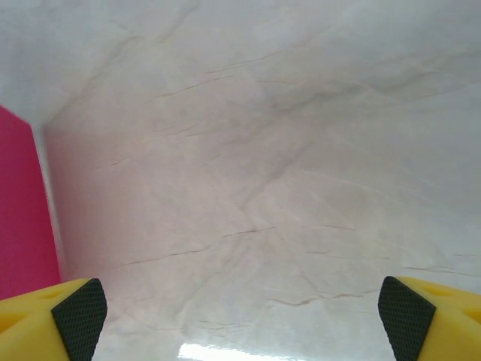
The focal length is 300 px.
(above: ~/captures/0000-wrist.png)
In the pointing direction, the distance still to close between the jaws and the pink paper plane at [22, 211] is 11.5 centimeters.
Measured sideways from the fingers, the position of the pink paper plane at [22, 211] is 16.0 centimeters left.
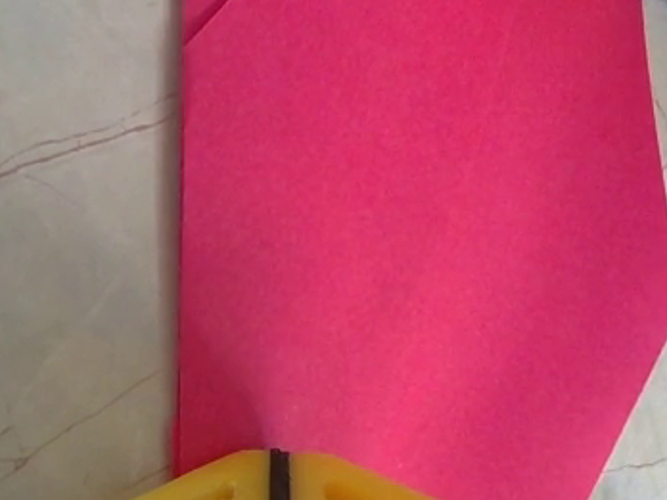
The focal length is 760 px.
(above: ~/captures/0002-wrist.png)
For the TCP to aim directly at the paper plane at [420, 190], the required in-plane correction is 1.9 centimeters right and 2.9 centimeters up.
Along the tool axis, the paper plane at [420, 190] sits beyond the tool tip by 2.7 centimeters.
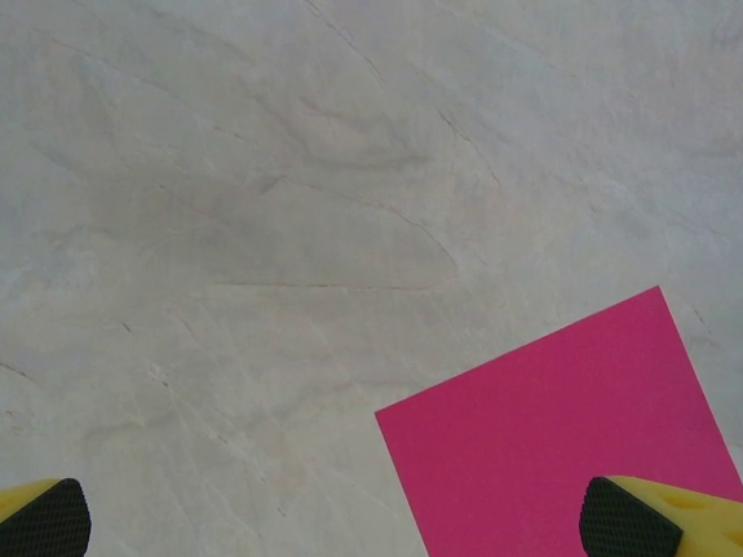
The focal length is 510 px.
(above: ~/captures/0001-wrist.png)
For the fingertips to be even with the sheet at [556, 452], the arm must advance 12.8 centimeters.
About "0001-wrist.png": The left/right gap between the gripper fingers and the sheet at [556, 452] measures 11.3 centimeters right.
